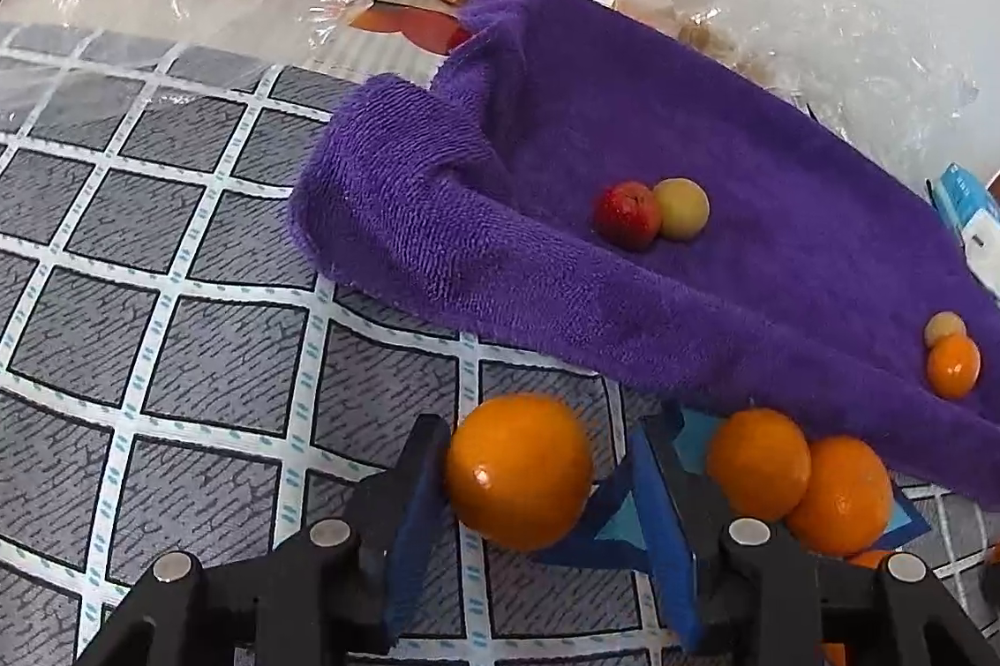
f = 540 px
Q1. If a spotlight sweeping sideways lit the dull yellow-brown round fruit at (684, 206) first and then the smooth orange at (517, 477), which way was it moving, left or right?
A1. left

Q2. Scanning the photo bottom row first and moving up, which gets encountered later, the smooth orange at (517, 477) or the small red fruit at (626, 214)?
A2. the small red fruit

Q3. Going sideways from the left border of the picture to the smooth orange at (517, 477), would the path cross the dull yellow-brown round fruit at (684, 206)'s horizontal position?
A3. no

